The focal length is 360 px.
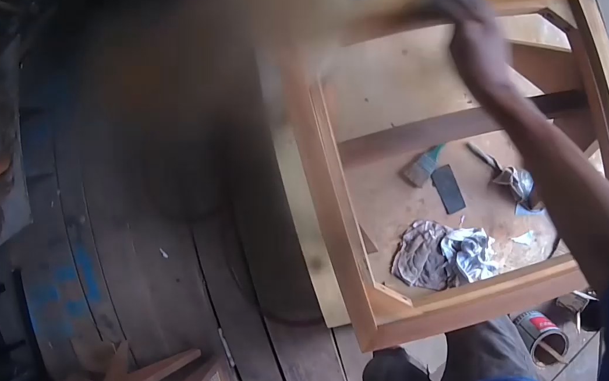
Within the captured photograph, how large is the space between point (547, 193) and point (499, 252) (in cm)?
61.6

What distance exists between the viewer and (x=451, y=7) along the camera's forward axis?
14.64 inches

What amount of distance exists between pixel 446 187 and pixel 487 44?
55.9 centimetres

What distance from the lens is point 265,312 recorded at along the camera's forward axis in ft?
4.582

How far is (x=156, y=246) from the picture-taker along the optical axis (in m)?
1.527

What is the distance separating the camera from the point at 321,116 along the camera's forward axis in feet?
1.520

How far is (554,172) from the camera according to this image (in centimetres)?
29.3

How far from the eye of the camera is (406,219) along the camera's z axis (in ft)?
2.896

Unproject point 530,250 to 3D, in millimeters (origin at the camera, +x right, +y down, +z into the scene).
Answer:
(603, 154, 811)

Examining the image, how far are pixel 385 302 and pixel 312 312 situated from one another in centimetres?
97.6

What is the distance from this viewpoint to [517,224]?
0.820 m

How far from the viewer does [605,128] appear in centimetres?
37.4

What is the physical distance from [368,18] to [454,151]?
545 millimetres

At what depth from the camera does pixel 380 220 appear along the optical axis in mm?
892

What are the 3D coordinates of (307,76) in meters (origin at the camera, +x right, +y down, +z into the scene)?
(-0.002, -0.149, 0.454)

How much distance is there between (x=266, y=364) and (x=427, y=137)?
129.6 centimetres

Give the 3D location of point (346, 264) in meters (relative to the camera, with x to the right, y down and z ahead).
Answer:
(0.054, 0.096, 0.460)
